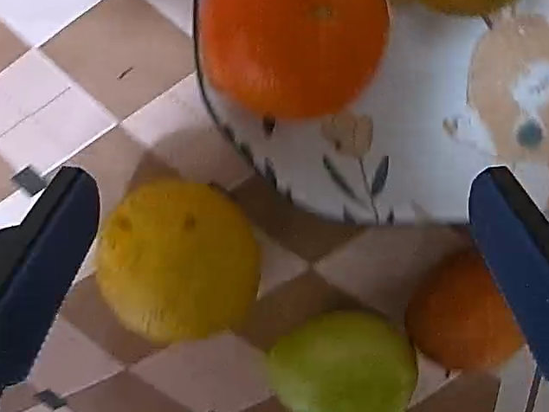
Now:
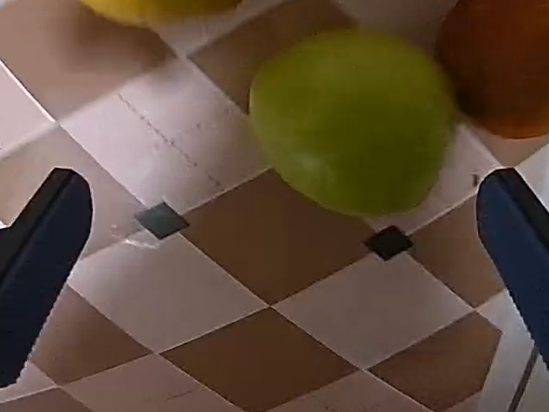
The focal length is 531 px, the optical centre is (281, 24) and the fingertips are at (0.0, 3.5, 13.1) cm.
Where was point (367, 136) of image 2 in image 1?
[351, 398]
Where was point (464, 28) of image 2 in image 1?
[423, 312]
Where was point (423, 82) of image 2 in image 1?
[392, 358]
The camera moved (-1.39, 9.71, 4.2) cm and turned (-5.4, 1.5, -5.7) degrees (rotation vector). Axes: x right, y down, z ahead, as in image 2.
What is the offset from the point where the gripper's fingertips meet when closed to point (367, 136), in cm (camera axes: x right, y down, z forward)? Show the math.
In image 1: (351, 398)
Lens distortion: too large to triangulate
Estimated depth ≈ 13.0 cm
Right of the camera = (x - centre x) * depth / focal length = (367 - 281) * 13.0 / 531 = 2.1 cm
Down from the camera = (y - centre y) * depth / focal length = (136 - 24) * 13.0 / 531 = 2.7 cm
Offset = (right, down, depth) - fingertips = (2.1, 2.7, 13.0) - (0.0, 3.5, 13.1) = (2.1, -0.8, -0.1) cm
If I closed now, would that point be between the fingertips? maybe
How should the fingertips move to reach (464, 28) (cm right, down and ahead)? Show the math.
In image 1: (423, 312)
Lens distortion: too large to triangulate
Estimated depth ≈ 14.6 cm
Right of the camera ≈ 5.3 cm
Down from the camera ≈ 0.1 cm
Offset = (right, down, depth) - fingertips = (5.3, 0.1, 14.6) - (0.0, 3.5, 13.1) = (5.3, -3.4, 1.5) cm
If I closed now, would that point be between the fingertips? no
